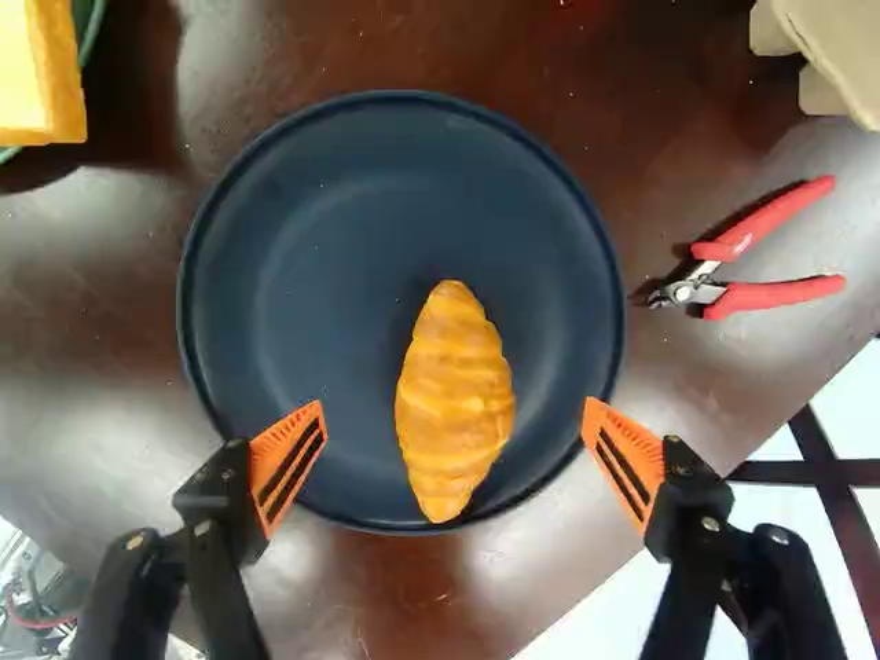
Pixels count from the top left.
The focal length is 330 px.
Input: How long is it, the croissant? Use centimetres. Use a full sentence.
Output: The true length of the croissant, not its pixel size, is 13.9 cm.
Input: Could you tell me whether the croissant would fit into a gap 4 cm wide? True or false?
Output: False.
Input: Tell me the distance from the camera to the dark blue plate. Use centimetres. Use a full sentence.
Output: From the viewpoint of this photo, the dark blue plate is 19.8 cm away.
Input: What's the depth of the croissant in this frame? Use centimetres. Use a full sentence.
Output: From the viewpoint of this photo, the croissant is 16.6 cm away.
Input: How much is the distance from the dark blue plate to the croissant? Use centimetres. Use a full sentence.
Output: As the crow flies, the dark blue plate to the croissant is 12.3 cm.
